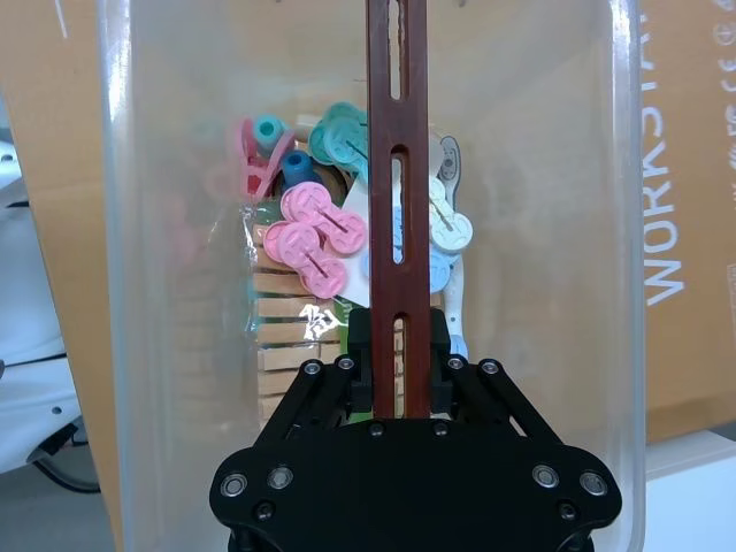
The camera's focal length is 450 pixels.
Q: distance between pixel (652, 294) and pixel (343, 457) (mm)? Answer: 387 mm
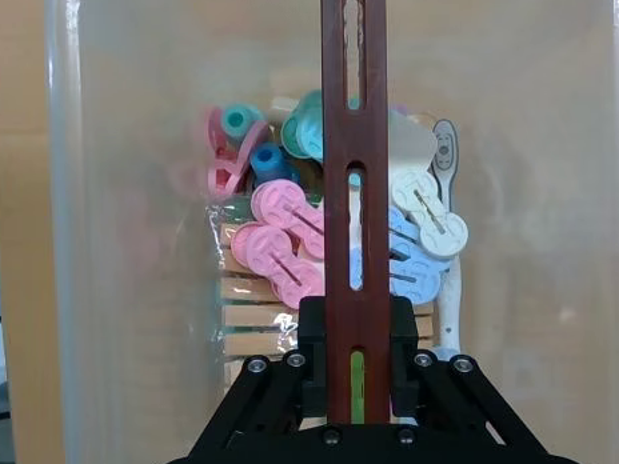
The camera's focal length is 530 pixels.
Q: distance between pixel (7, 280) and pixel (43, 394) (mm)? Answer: 77 mm
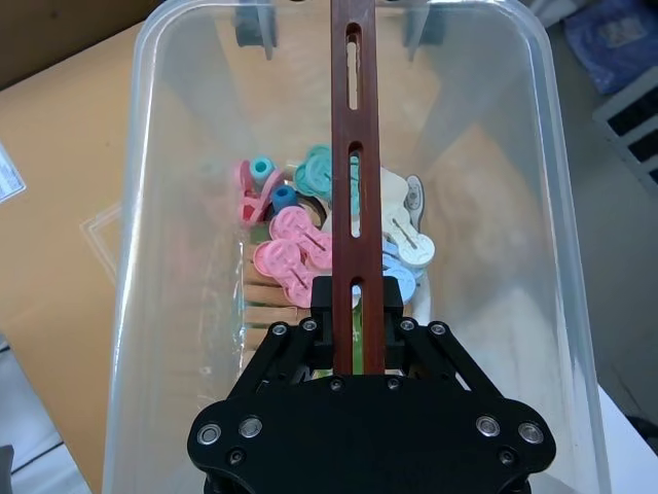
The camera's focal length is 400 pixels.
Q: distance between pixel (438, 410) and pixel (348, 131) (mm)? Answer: 102 mm
